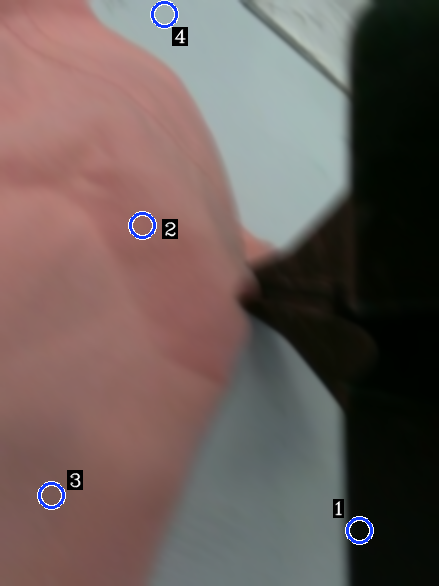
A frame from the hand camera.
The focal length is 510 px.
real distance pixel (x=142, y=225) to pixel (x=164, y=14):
4.4 inches.
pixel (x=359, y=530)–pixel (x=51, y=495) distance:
2.9 inches.
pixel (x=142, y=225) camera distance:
5.0 inches.
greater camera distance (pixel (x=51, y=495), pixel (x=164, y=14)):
Pixel (x=164, y=14).
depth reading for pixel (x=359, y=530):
1.4 inches.
